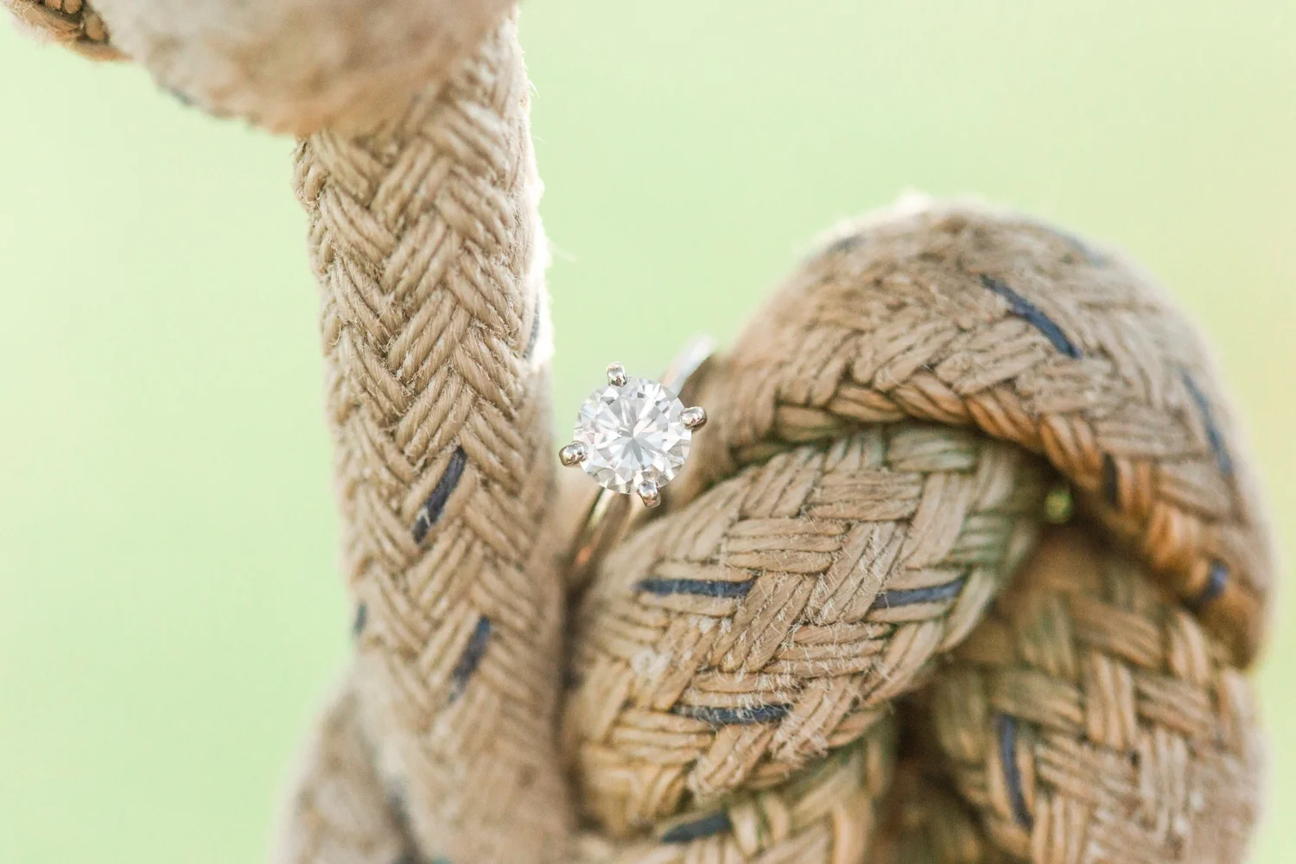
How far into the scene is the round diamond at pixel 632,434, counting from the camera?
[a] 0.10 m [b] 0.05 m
a
